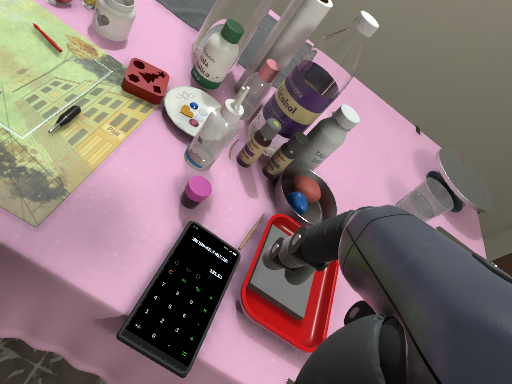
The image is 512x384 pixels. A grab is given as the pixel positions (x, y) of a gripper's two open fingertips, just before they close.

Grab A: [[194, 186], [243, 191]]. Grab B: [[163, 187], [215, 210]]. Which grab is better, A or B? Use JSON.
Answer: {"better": "B", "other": "finger_hits_object"}

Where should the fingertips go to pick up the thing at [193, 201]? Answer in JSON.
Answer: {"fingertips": [[175, 185], [207, 210]]}

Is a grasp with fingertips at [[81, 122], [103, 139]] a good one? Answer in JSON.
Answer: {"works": false, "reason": "misses"}

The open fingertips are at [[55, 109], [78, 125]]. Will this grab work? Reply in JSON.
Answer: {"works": true}

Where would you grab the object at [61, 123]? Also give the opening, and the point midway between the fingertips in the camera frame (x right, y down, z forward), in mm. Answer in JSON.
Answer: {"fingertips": [[44, 106], [82, 133]], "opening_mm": 54, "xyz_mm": [-237, -89, 461]}

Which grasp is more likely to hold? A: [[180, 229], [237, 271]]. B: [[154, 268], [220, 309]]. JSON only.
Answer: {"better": "B", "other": "off_balance"}

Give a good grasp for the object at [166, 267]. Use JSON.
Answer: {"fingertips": [[153, 269], [218, 312]]}

